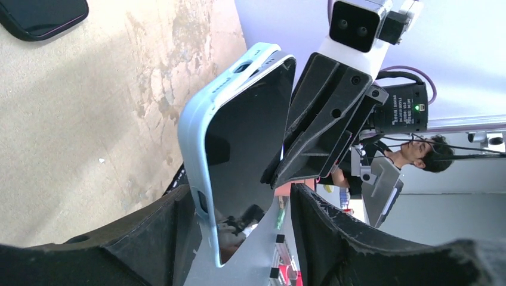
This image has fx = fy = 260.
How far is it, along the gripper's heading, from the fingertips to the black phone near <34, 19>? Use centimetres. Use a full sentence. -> Projected onto the approach axis, the distance from the fingertips to the black phone near <34, 19> comes to 12 centimetres.
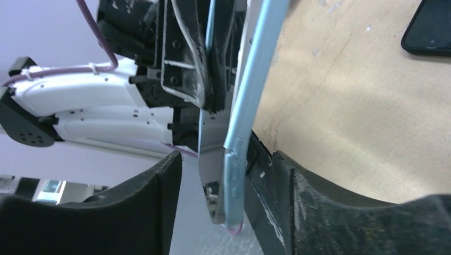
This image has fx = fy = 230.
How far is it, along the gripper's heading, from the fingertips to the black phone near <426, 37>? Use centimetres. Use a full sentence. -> Projected onto the approach axis, the distance from the fingertips to the black phone near <426, 37> comes to 12 centimetres.
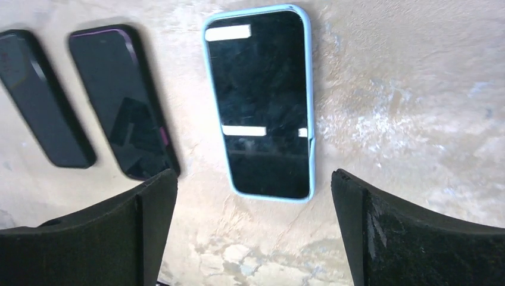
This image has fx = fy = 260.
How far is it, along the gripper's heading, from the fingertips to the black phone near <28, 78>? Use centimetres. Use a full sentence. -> Projected onto the approach axis, the distance from the fingertips to the black phone near <28, 78> comes to 14 centimetres.
